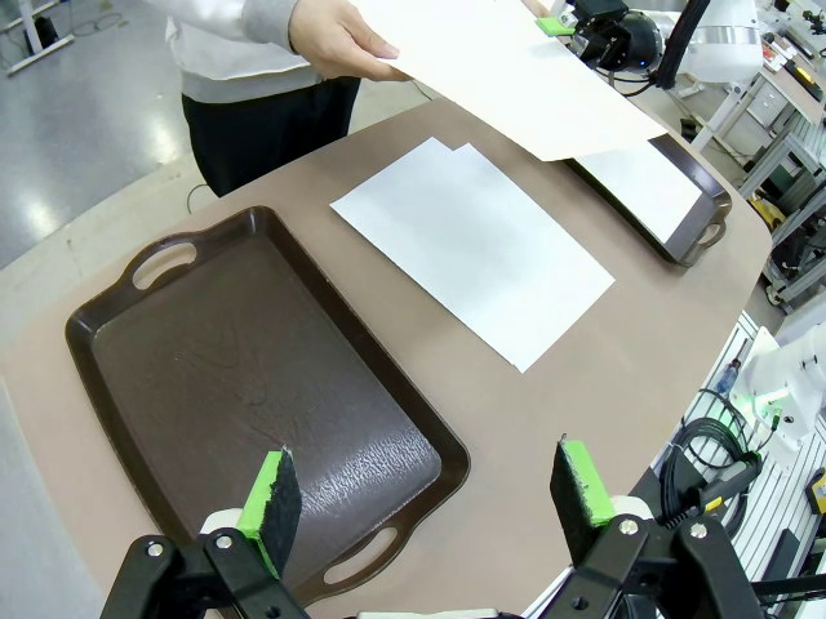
**Question:** how long the paper at x=443, y=213 in real life
Options: 15.4 centimeters | 32.2 centimeters
**Answer:** 32.2 centimeters

**Question:** Of the paper at x=443, y=213 and the white sheet at x=652, y=187, which is a longer way from the camera?
Options: the white sheet | the paper
**Answer:** the white sheet

